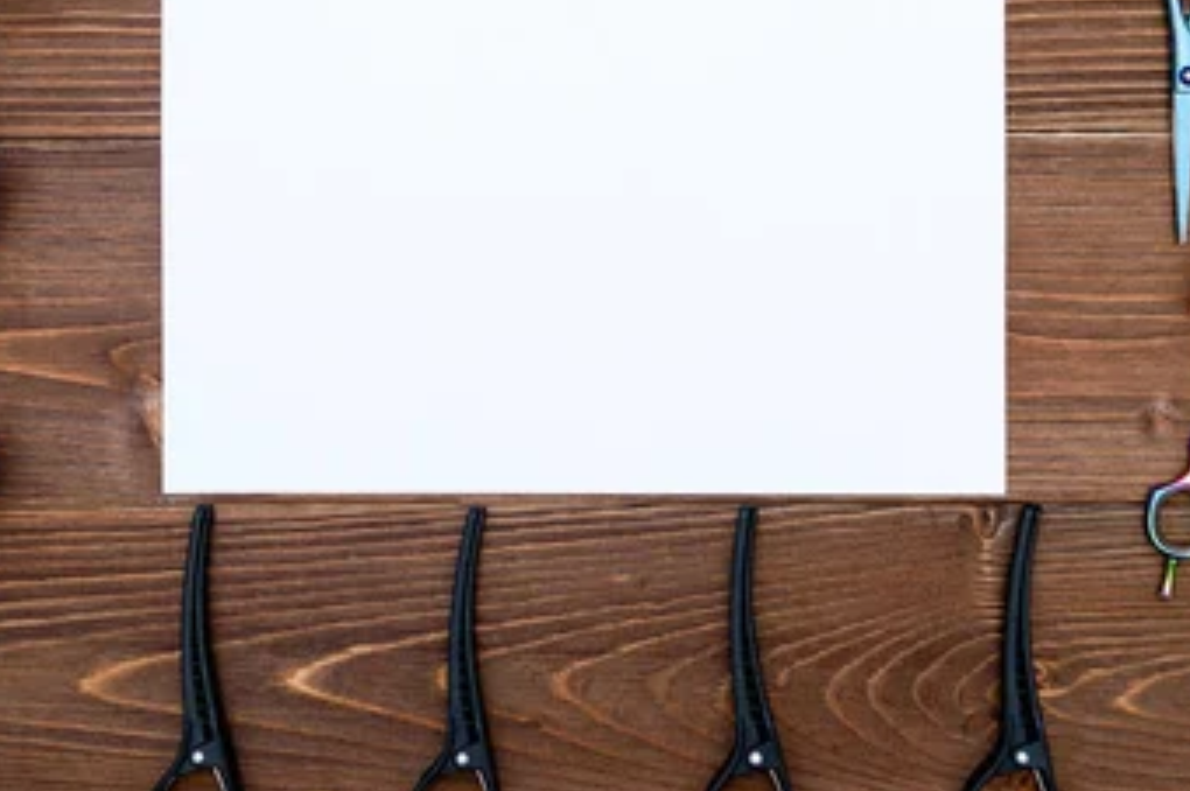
**Question:** The black hair clip at pixel <201, 691> is how far from the camera? Give it in mm. Reply in plain English.
**Answer:** I'd estimate 815 millimetres.

**Question:** How far off is point <621, 348> from whoever took this picture? Give it in mm. Reply in plain English.
**Answer:** 829 millimetres from the camera.

**Question:** What is the depth value of the blank white paper? Give it in mm. Reply in plain English.
**Answer:** It's about 829 millimetres away.

**Question:** Give me the range from the camera to point <754, 334>. Give it in mm. Reply in plain English.
**Answer:** The camera is 828 millimetres from point <754, 334>.

**Question:** Depth estimate for point <288, 61>, please. Give it in mm. Reply in plain English.
**Answer:** 832 millimetres.

